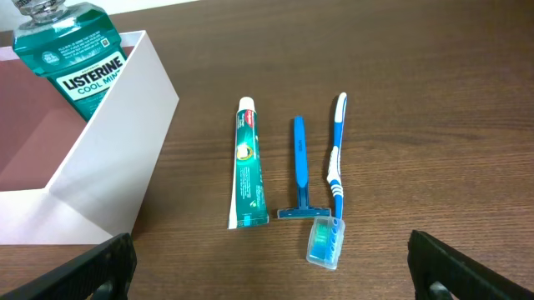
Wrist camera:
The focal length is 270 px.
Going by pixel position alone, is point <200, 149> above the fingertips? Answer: yes
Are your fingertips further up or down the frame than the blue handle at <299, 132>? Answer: down
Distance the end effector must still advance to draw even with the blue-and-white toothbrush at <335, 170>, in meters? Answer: 0.138 meters
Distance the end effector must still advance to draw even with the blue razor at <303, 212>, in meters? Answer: 0.110 meters
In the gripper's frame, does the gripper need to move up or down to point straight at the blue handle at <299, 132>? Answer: down
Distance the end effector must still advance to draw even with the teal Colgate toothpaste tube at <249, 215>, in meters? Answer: 0.108 meters
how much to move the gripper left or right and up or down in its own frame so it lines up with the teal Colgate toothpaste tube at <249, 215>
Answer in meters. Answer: left 0.013 meters, down 0.071 meters
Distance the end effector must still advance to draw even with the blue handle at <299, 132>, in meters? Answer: 0.180 meters
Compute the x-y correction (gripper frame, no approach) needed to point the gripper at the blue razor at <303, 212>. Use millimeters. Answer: right 31 millimeters, down 69 millimeters
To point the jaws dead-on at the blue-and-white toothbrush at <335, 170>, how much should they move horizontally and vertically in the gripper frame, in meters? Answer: right 0.061 meters, down 0.045 meters
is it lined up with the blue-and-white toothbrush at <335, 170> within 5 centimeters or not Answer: no
